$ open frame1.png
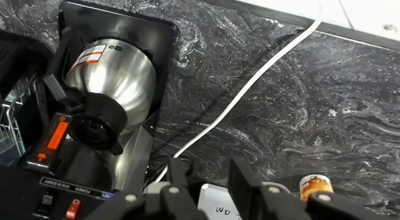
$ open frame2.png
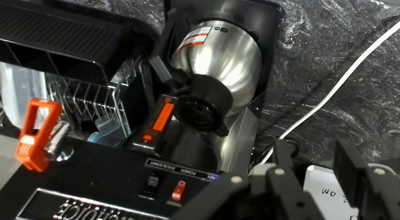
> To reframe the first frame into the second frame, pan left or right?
Left.
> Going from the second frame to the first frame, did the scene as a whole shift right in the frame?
No.
